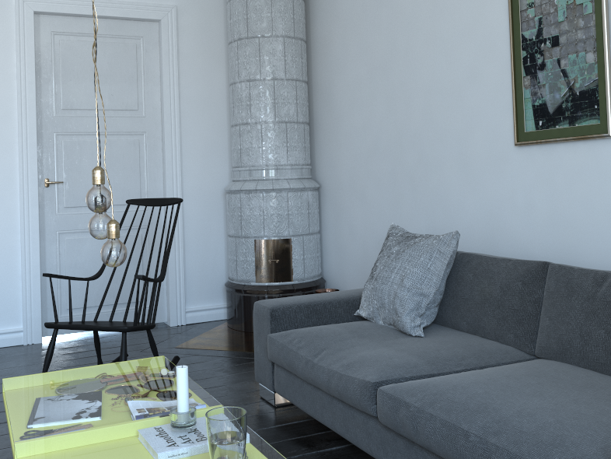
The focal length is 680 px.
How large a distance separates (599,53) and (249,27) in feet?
8.89

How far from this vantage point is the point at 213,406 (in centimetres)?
997

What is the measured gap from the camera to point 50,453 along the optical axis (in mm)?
8461

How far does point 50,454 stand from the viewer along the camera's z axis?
847 centimetres

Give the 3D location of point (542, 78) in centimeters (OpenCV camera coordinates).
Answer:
(111, -70, 318)

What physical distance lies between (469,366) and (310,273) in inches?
97.5

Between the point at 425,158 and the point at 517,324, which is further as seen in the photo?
the point at 425,158

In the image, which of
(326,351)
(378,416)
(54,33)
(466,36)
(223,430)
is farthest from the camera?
(54,33)

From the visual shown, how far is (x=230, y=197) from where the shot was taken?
5081 millimetres

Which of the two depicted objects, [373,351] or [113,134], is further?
[113,134]

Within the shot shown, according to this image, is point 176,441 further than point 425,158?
Yes

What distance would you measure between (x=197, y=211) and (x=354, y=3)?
1.99 meters

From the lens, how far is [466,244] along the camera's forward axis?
3.78 meters

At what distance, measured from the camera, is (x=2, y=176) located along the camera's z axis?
4707mm

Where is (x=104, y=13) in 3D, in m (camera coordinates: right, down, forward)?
(-1.49, -1.60, 4.92)

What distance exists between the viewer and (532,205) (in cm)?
332

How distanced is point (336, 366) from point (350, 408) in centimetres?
17

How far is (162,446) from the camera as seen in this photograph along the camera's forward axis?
376 inches

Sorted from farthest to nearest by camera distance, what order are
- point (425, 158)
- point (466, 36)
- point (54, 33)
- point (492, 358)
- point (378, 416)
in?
point (54, 33), point (425, 158), point (466, 36), point (492, 358), point (378, 416)

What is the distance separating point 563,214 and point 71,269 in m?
3.45

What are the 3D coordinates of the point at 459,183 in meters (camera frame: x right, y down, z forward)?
(0.85, -0.26, 3.78)

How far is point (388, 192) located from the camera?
14.5 ft

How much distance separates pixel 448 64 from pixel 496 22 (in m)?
0.42
